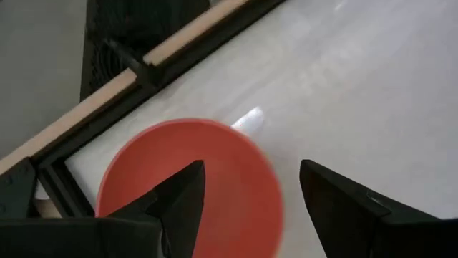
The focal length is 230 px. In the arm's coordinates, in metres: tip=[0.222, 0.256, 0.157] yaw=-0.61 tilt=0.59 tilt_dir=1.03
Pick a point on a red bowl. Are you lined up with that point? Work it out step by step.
Red bowl: at (240, 226)
Going straight down, the gripper lands at: (247, 180)
Gap right in the image ≈ -0.007 m
Gap up in the image ≈ -0.045 m
Image right, in the arm's axes = (cos(yaw), sin(yaw)) = (cos(-0.61), sin(-0.61)) = (0.820, -0.573)
Image up, in the arm's axes = (-sin(yaw), cos(yaw)) = (0.573, 0.820)
Move = gap right × image right + gap up × image up = -0.007 × (0.820, -0.573) + (-0.045) × (0.573, 0.820) = (-0.032, -0.033) m
New position = tip + move = (0.222, 0.256) + (-0.032, -0.033) = (0.190, 0.223) m
Length of the move = √((-0.032)² + (-0.033)²) = 0.046 m
Lined up (within 0.02 m)? 0.046 ≥ 0.02, so no
